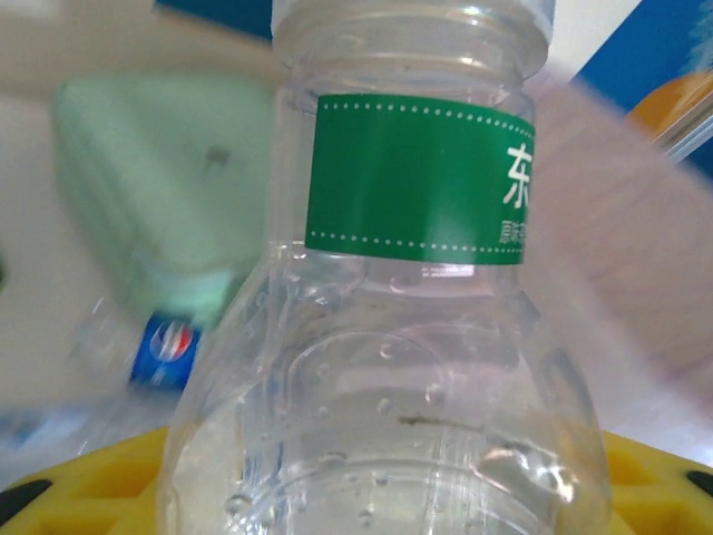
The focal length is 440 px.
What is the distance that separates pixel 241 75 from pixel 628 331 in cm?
49.5

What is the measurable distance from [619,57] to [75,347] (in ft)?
2.436

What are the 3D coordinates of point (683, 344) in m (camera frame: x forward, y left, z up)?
(0.349, -0.263, -0.063)

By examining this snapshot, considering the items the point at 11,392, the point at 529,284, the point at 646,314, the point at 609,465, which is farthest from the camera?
the point at 529,284

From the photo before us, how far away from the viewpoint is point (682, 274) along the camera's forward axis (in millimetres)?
367

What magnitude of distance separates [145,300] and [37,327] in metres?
0.089

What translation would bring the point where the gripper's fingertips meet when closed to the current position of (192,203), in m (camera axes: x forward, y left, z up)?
(0.286, 0.145, 0.090)

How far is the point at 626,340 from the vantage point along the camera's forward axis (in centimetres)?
38.5

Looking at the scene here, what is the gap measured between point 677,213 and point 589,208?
0.066 metres

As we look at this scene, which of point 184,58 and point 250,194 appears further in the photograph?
point 184,58

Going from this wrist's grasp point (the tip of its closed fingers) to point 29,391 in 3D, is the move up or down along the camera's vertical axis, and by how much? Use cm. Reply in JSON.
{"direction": "down", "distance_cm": 5.9}

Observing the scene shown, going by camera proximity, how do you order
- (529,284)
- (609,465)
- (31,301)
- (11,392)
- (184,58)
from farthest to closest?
(184,58) > (529,284) > (31,301) > (11,392) > (609,465)

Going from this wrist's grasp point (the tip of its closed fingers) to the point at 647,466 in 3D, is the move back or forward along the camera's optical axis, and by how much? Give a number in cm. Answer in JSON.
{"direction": "back", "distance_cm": 2.9}

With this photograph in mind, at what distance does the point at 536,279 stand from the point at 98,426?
422 millimetres

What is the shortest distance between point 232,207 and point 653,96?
674mm

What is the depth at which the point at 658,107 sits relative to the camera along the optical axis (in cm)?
69.8

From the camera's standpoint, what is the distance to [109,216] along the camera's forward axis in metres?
0.351

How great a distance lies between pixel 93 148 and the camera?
1.218 feet

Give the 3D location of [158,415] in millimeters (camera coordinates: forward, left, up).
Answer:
(328, 149, -112)

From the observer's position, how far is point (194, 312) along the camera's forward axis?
377 millimetres

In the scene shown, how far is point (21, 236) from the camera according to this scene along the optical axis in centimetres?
38.9

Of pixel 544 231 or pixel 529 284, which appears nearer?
pixel 544 231

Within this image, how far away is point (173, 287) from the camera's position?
13.26 inches

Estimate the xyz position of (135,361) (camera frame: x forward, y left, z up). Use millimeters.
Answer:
(325, 165, -71)

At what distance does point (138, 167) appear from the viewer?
377 mm

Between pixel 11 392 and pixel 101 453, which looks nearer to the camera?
pixel 101 453

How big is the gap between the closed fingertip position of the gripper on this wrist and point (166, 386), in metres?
0.286
